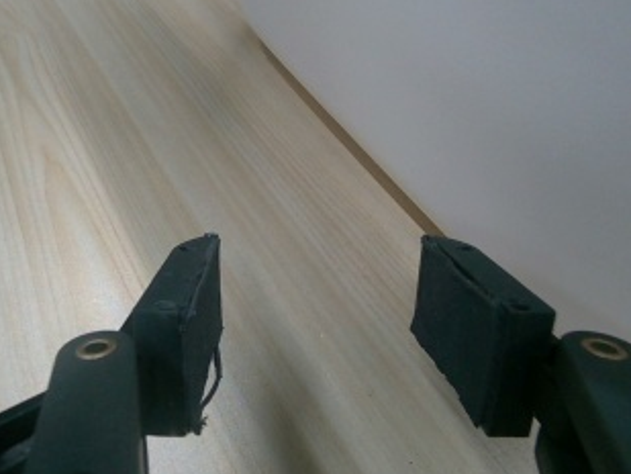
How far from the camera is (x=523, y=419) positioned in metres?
0.075

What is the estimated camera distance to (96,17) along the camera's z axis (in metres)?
0.236

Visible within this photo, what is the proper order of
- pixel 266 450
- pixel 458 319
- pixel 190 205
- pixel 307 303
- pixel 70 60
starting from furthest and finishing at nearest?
pixel 70 60
pixel 190 205
pixel 307 303
pixel 266 450
pixel 458 319

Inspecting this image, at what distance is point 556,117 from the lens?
0.310 feet

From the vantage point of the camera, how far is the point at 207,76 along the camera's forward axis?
209 mm

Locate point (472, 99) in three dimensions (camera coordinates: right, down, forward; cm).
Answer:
(3.8, -3.4, 11.2)

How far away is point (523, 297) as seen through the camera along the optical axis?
0.072 metres

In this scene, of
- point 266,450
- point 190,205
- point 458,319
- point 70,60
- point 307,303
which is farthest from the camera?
point 70,60

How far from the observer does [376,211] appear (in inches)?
6.58

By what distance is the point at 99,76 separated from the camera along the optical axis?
8.23 inches

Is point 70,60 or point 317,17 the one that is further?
point 70,60

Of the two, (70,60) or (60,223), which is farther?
(70,60)

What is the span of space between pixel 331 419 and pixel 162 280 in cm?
7.2

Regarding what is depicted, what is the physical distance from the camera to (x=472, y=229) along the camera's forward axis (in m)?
0.135

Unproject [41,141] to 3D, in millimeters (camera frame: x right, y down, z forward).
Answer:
(-120, -42, 185)

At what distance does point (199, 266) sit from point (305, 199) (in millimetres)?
88

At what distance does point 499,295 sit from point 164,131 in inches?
6.29

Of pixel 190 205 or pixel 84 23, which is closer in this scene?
pixel 190 205

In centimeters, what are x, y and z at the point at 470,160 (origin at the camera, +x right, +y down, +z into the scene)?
(4.2, -2.1, 12.3)

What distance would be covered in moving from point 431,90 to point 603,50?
47 mm

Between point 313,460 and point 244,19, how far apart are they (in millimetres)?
215

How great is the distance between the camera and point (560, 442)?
0.214 ft

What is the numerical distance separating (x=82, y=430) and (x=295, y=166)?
13.9 cm
